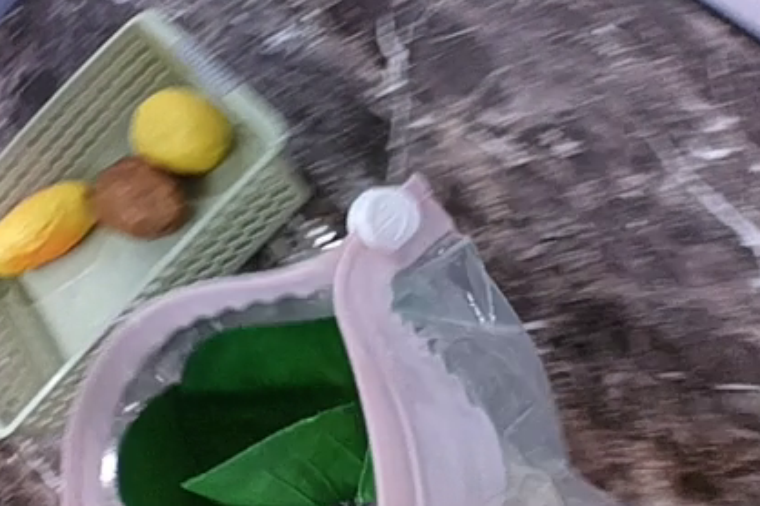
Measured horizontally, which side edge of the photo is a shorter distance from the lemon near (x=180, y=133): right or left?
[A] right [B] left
[B] left

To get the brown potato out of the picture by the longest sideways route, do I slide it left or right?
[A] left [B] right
[B] right

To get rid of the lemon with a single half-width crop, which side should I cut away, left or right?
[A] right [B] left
[B] left

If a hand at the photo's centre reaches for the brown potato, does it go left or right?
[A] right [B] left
[B] left

